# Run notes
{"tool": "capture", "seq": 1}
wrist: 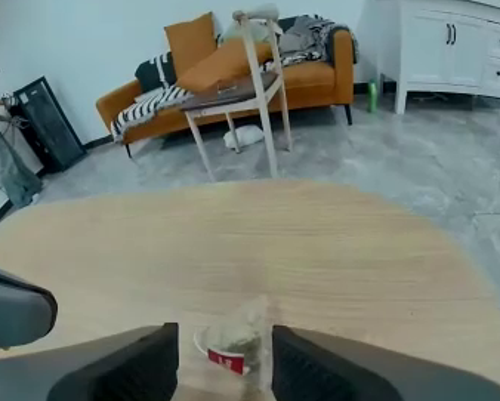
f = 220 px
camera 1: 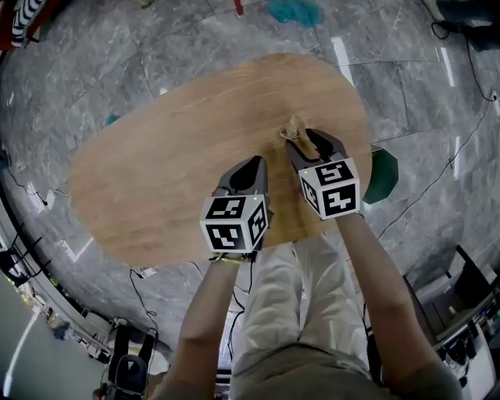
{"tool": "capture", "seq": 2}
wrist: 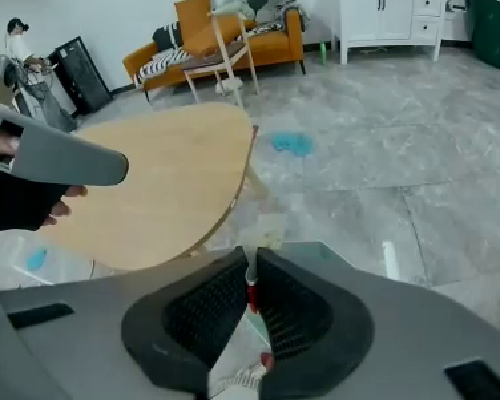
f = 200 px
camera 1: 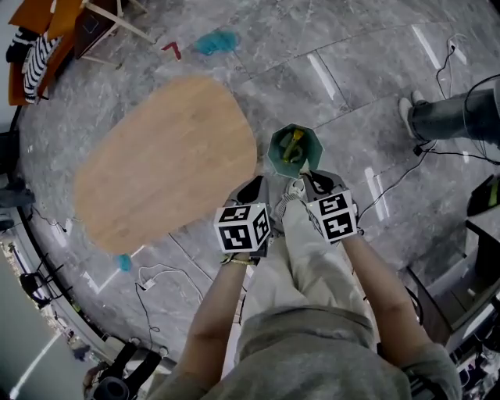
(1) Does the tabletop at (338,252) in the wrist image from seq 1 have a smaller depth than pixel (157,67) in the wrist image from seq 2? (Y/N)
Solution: Y.
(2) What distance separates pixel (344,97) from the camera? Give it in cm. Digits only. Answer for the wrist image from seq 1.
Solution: 116.6
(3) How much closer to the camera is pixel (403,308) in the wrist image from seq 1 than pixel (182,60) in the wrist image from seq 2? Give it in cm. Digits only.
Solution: 128.3
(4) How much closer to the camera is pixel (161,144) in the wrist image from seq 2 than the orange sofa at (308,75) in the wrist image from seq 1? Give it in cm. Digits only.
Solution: 64.6
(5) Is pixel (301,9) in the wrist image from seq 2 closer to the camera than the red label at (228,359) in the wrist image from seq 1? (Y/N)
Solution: N.
